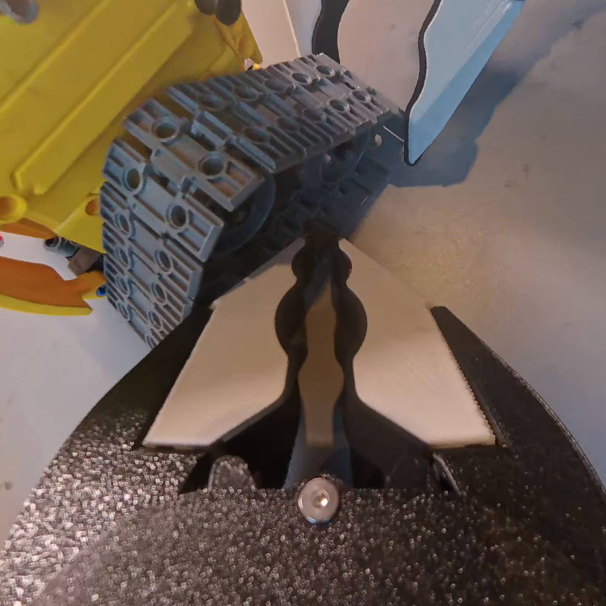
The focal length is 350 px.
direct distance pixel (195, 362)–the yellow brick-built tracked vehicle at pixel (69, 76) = 6.4 centimeters.
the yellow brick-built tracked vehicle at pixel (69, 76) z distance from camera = 7.1 centimeters.
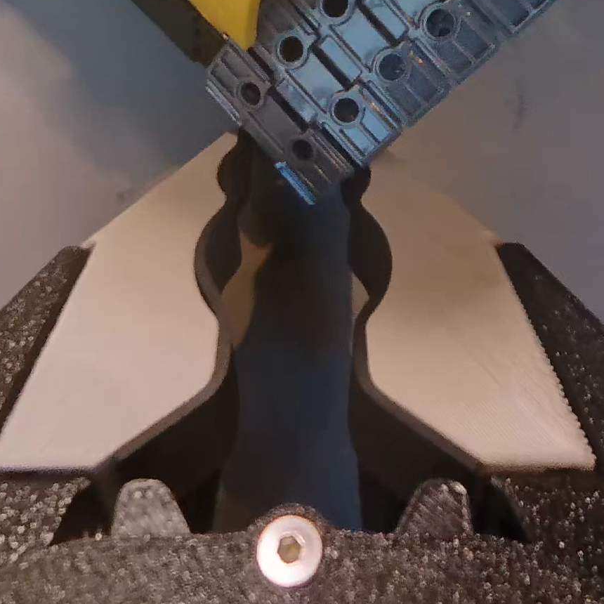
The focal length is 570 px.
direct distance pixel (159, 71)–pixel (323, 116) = 6.6 centimeters.
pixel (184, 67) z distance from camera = 14.7 centimeters.
